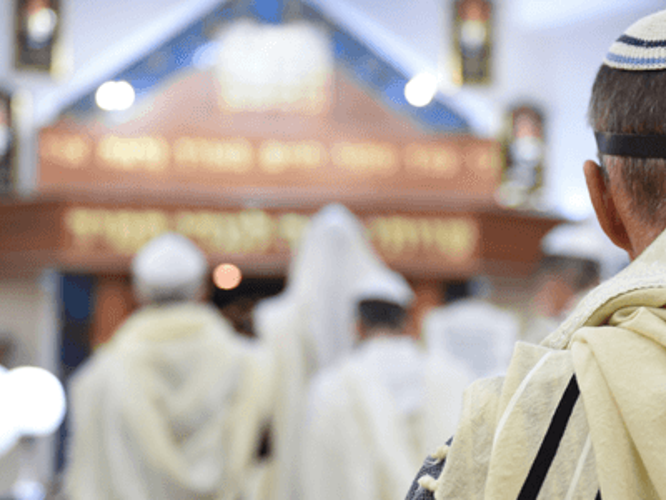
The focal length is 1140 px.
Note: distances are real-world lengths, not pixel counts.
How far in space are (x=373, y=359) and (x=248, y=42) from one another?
23.6 ft

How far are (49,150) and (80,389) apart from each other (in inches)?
227

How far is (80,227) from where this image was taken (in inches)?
413

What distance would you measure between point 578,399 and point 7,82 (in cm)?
1066

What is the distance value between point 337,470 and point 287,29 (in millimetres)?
7326

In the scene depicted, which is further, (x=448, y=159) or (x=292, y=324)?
(x=448, y=159)

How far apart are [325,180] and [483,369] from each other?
584cm

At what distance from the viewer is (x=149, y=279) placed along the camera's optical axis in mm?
5427

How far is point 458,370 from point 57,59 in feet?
24.2

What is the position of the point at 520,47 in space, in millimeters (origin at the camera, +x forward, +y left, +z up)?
(11496, -1897, 2054)

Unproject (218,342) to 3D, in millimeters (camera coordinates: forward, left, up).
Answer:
(5359, 524, -428)

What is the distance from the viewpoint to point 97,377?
5300mm

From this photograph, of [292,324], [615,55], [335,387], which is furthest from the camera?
[292,324]

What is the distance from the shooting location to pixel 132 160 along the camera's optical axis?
1085 centimetres

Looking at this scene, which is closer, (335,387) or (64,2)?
(335,387)

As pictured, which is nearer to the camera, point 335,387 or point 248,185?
point 335,387

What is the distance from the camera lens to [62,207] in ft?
34.3

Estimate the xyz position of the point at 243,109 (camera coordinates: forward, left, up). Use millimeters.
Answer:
(11361, 870, 1383)

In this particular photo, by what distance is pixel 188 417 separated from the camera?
17.1 feet

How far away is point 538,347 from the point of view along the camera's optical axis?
108 centimetres

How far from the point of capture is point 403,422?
4.69 m

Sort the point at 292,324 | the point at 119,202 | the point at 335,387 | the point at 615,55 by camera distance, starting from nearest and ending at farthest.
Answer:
the point at 615,55 → the point at 335,387 → the point at 292,324 → the point at 119,202

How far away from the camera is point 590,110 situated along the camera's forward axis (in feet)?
3.92
